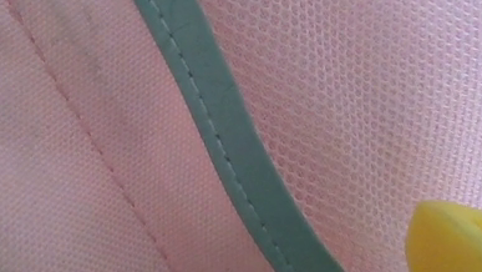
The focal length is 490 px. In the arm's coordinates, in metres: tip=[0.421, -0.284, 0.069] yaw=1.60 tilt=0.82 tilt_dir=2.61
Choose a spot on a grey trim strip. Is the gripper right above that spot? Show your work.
Grey trim strip: pixel (207, 112)
Going straight down, the gripper lands at: (197, 225)
Gap right in the picture ≈ -0.002 m
Gap up in the picture ≈ 0.022 m
Picture right, in the arm's axes = (cos(yaw), sin(yaw)) = (cos(1.60), sin(1.60)) = (-0.029, 1.000)
Picture up, in the arm's axes = (-sin(yaw), cos(yaw)) = (-1.000, -0.029)
Move = gap right × picture right + gap up × picture up = -0.002 × (-0.029, 1.000) + 0.022 × (-1.000, -0.029) = (-0.022, -0.003) m
Target = tip + move = (0.421, -0.284) + (-0.022, -0.003) = (0.399, -0.287) m
Length of the move = √((-0.022)² + (-0.003)²) = 0.022 m
Lined up (within 0.02 m)? 0.022 ≥ 0.02, so no
